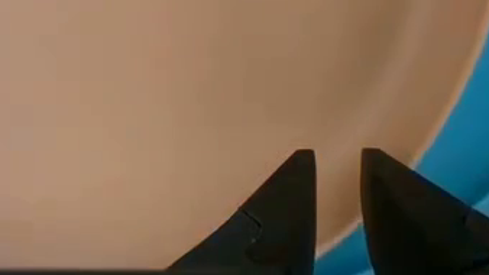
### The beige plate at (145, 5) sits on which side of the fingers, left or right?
left

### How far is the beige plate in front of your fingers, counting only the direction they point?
0.034 m

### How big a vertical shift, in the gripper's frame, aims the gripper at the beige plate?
0.034 m up

